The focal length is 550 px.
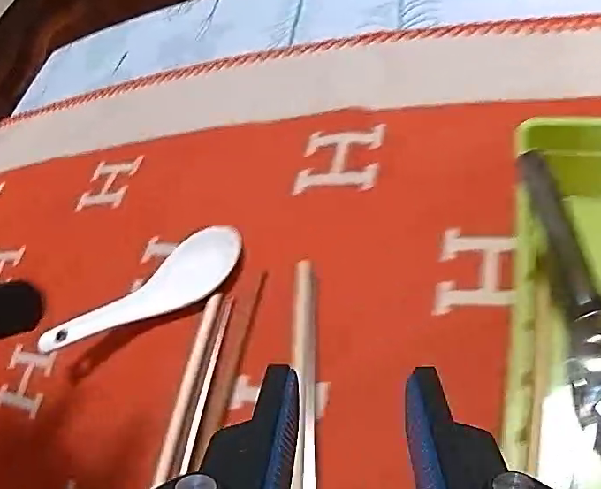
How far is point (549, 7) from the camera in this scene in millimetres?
320

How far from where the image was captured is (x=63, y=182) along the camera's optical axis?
15.83 inches

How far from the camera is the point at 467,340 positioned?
0.723 feet

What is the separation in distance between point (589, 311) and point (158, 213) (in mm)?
254

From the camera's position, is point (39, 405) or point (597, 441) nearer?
point (597, 441)

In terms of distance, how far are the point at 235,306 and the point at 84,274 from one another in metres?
0.12

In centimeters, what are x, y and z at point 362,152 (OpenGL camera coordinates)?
(3.5, 5.1, -30.0)

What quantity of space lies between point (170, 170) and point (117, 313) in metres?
0.11

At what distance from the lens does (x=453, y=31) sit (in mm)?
331

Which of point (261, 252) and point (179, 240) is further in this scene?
point (179, 240)

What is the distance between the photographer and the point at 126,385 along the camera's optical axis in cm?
27.3

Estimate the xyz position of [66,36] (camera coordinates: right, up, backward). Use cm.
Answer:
(-36.7, 32.0, -74.3)

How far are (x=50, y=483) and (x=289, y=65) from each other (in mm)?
308

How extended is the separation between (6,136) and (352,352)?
453 mm

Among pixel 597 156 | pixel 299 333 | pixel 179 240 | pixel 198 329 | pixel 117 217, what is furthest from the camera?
pixel 117 217

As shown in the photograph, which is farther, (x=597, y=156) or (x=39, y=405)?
(x=39, y=405)

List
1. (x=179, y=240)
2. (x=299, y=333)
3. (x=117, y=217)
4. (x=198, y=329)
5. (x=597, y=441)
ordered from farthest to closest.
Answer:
(x=117, y=217) > (x=179, y=240) > (x=198, y=329) > (x=299, y=333) > (x=597, y=441)

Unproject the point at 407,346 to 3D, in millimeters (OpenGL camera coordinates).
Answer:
(46, -44, -230)

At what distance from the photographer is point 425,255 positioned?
9.86 inches

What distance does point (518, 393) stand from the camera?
0.16 meters

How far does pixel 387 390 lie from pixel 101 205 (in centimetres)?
24.4

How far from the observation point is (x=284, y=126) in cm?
33.5

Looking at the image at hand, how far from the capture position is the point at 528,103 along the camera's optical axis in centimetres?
27.6
